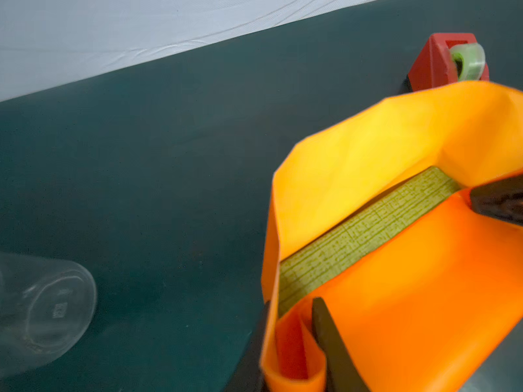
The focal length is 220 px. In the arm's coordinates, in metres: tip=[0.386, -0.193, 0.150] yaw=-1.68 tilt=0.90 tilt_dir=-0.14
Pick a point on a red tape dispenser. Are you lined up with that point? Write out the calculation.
Red tape dispenser: pixel (434, 64)
Where the gripper would land if lowered straight down: (288, 306)
Error right in the picture ~ 0.189 m
Error up in the picture ~ 0.269 m
Picture right, in the arm's axes = (cos(yaw), sin(yaw)) = (cos(-1.68), sin(-1.68)) = (-0.109, -0.994)
Picture up, in the arm's axes = (-sin(yaw), cos(yaw)) = (0.994, -0.109)
Move = error right * picture right + error up * picture up = 0.189 * (-0.109, -0.994) + 0.269 * (0.994, -0.109) = (0.247, -0.217) m
Target = tip + move = (0.386, -0.193) + (0.247, -0.217) = (0.633, -0.410) m
Distance to move = sqrt(0.247**2 + (-0.217)**2) = 0.329 m
Lined up (within 0.02 m)? 0.329 >= 0.02, so no
